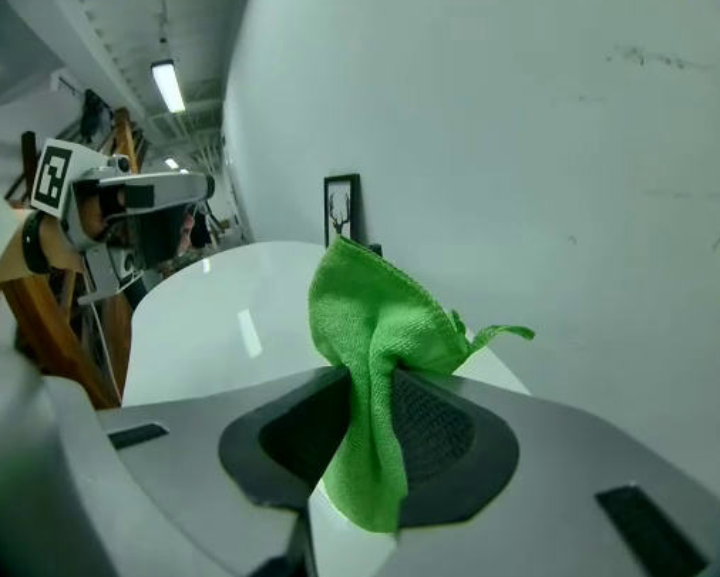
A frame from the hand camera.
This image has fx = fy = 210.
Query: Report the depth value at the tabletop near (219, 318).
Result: 401 mm.
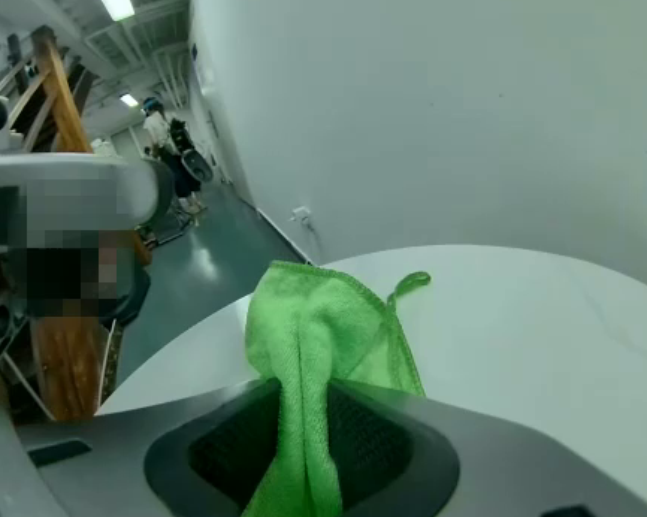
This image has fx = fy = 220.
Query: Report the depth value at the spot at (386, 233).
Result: 561 mm.
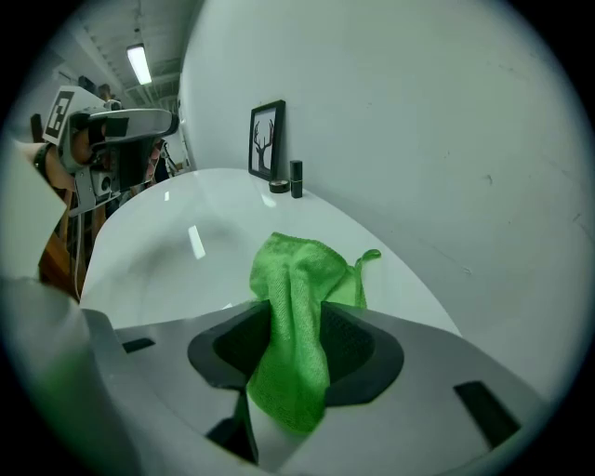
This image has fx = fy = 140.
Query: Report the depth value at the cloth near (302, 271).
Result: 113 mm.
